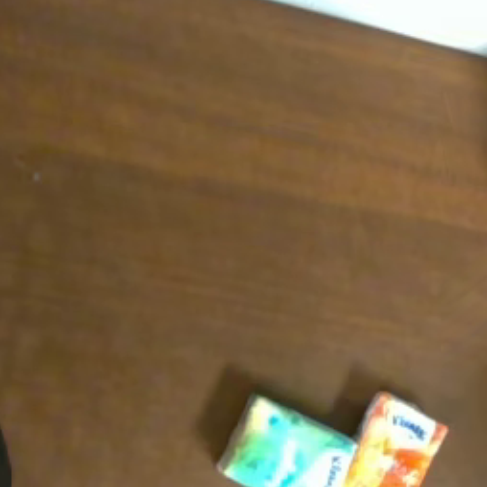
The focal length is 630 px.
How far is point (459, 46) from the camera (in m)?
0.52
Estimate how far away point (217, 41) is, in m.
0.47
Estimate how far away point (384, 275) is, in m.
0.47
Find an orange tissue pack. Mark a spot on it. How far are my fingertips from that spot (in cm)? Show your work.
Where the fingertips would meet: pixel (314, 444), depth ≈ 9.5 cm
Orange tissue pack: pixel (401, 434), depth ≈ 41.5 cm
Ahead = object depth - fingertip depth = 41.5 - 9.5 = 32.0 cm
Right of the fingertips ≈ 5.5 cm
Down from the fingertips ≈ 10.7 cm
Total distance = √(ahead² + right² + down²) = √(32.0² + 5.5² + 10.7²) = 34.2 cm
